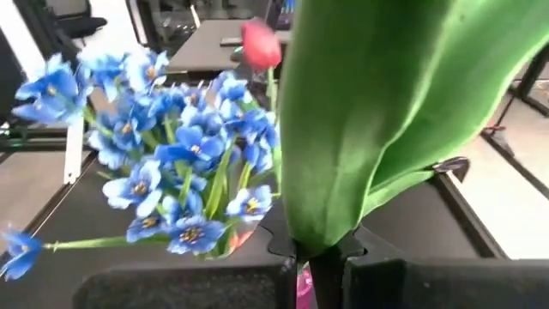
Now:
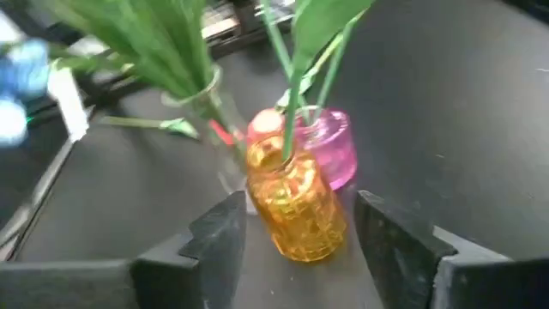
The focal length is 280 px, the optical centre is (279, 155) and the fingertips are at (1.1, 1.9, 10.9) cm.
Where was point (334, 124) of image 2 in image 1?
[305, 286]
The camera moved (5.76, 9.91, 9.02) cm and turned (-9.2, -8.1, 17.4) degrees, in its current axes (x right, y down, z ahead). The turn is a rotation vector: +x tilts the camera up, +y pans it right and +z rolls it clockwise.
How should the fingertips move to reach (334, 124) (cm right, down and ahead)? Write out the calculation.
Match in image 1: (305, 286)
Lens distortion: small
With the camera's turn undone = (305, 286) rotated by (9.2, 8.1, -17.4) degrees = (373, 219)
Parallax in y = 219 - 124 = 95 px
Pixels from centre = 219 - 155 = 64 px
Depth = (focal length · move down - pixels from centre · move ahead) / parallax = (280 · 9.91 - 64 · 9.02) / 95 = (2774.8 - 577.28) / 95 = 2197.52 / 95 = 23.1 cm
Right of the camera = (x - centre x) · depth / focal length = (334 - 279) · 23.1 / 280 = 4.5 cm
Down from the camera = (y - centre y) · depth / focal length = (124 - 155) · 23.1 / 280 = -2.6 cm
Offset = (right, down, depth) - fingertips = (4.5, -2.6, 23.1) - (1.1, 1.9, 10.9) = (3.4, -4.5, 12.2) cm
Is that point where the fingertips would close? no
